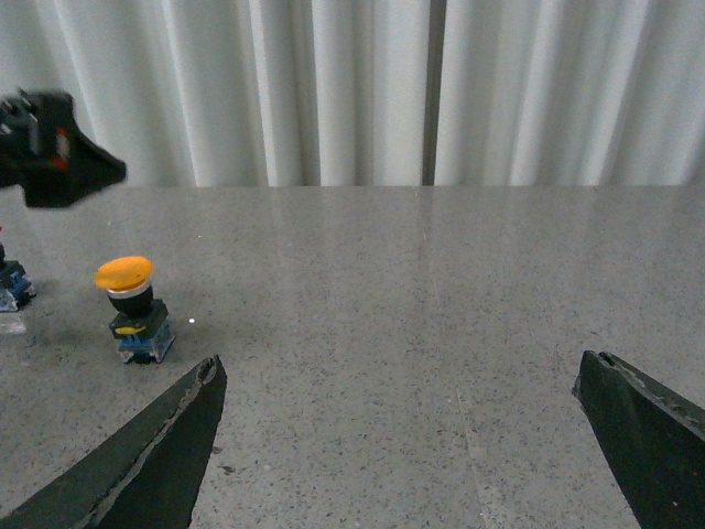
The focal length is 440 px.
Q: Operator question: is the yellow cap seen at x=126, y=272 on the right of the gripper?
A: No
